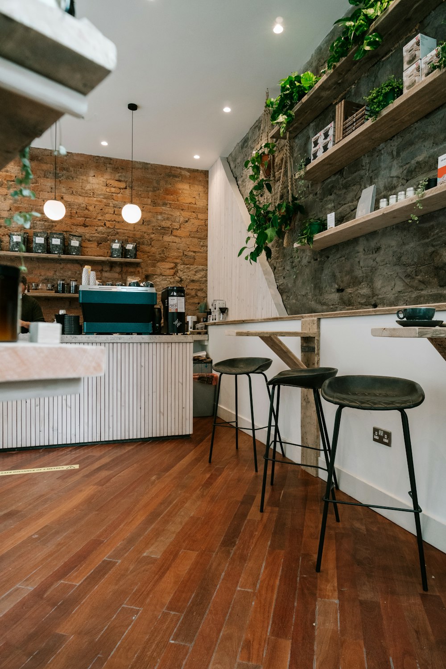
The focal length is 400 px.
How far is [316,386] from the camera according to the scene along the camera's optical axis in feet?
7.86

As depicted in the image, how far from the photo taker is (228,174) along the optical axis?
574cm

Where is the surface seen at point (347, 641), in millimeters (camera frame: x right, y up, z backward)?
(419, -1032, -1360)

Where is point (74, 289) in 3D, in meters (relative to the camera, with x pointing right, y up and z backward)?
(-2.13, 0.65, -5.80)

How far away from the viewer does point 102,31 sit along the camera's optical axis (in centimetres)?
370

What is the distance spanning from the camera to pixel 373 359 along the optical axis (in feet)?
8.02

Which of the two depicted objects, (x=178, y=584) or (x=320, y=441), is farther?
(x=320, y=441)

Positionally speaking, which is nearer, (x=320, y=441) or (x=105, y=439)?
(x=320, y=441)

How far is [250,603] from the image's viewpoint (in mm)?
1546

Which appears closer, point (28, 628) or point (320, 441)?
point (28, 628)

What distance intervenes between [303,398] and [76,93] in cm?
274

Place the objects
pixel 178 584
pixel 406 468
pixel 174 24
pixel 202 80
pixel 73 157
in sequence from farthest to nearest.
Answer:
1. pixel 73 157
2. pixel 202 80
3. pixel 174 24
4. pixel 406 468
5. pixel 178 584

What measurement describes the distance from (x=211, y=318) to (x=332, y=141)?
3.21 metres

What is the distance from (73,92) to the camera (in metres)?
0.57

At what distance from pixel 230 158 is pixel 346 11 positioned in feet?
8.90

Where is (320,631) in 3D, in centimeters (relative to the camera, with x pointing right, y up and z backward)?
(34, -103, -140)

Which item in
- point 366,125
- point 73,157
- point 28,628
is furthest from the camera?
point 73,157

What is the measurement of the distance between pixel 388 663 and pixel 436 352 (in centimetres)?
133

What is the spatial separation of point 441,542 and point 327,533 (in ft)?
1.74

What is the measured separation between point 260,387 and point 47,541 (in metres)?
2.37

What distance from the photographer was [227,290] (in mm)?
5668

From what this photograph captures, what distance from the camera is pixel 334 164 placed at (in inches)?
128

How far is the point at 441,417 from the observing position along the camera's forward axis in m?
1.99
